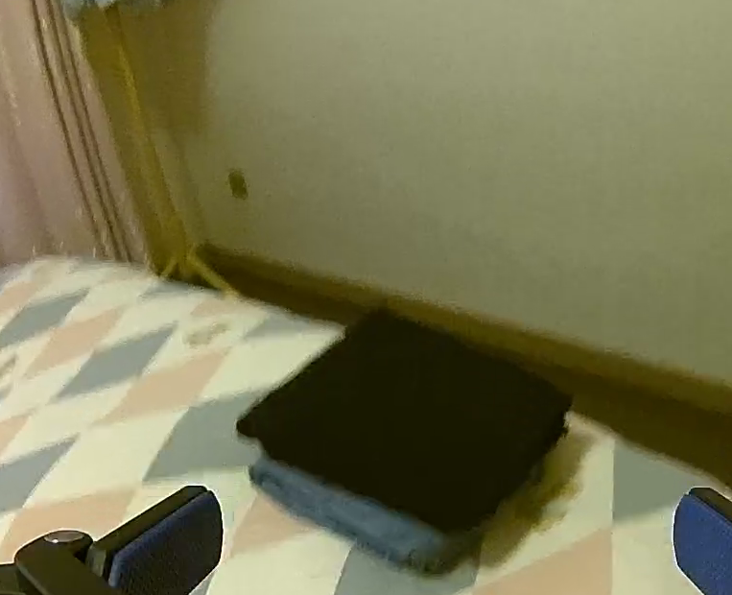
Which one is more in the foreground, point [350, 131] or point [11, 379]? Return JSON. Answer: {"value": "point [11, 379]"}
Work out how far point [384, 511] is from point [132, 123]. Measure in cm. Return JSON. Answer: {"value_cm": 181.2}
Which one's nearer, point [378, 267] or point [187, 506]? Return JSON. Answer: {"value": "point [187, 506]"}
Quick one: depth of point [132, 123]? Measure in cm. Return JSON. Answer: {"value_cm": 209.7}
